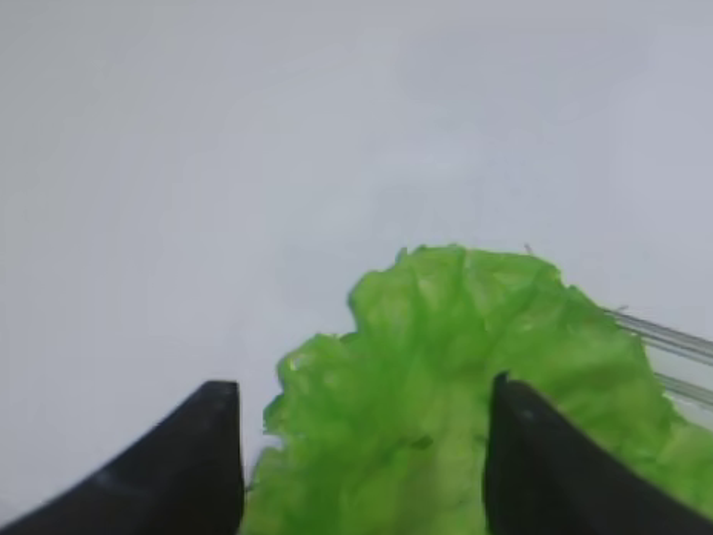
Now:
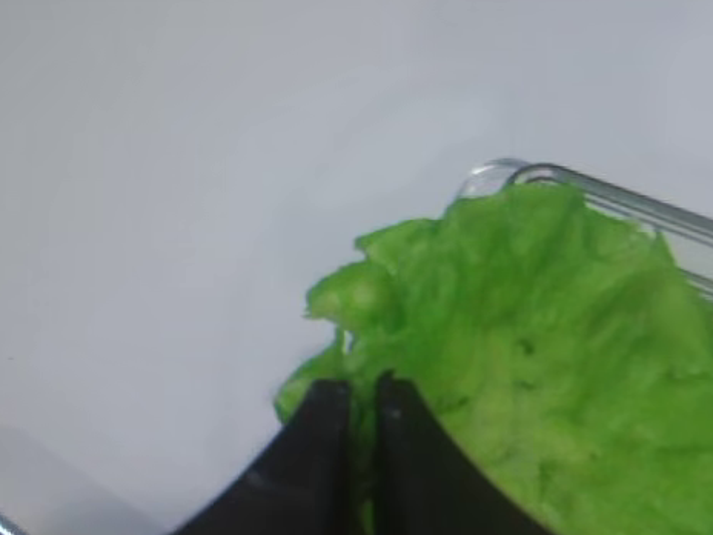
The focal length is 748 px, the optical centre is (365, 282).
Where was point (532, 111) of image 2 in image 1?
[479, 197]
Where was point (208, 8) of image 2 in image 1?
[179, 102]
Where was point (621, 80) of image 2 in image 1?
[558, 169]
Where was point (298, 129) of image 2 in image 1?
[265, 216]
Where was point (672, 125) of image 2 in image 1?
[605, 210]
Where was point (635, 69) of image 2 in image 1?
[571, 159]
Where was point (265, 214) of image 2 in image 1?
[233, 297]
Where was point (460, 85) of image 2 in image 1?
[413, 173]
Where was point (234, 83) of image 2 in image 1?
[204, 173]
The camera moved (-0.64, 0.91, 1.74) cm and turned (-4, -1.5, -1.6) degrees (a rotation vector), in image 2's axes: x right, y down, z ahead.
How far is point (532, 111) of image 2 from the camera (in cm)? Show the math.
Match in image 1: (479, 197)
Lens distortion: small
Without the rotation = (479, 197) rotated by (4, 1.5, 1.6) degrees = (504, 147)
Shift in y = 147 − 111 = 36 px
Pixels from centre = 147 − 282 = -135 px
Depth = (focal length × move down − pixels from centre × move ahead) ÷ shift = (748 × 0.91 − (-135) × 1.74) ÷ 36 = (680.68 − (-234.9)) ÷ 36 = 915.58 ÷ 36 = 25.4 cm
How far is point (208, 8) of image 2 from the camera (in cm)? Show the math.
Match in image 1: (179, 102)
Lens distortion: small
Without the rotation = (179, 102) rotated by (4, 1.5, 1.6) degrees = (202, 42)
Shift in y = 42 − 8 = 34 px
Pixels from centre = 42 − 282 = -240 px
Depth = (focal length × move down − pixels from centre × move ahead) ÷ shift = (748 × 0.91 − (-240) × 1.74) ÷ 34 = (680.68 − (-417.6)) ÷ 34 = 1098.28 ÷ 34 = 32.3 cm
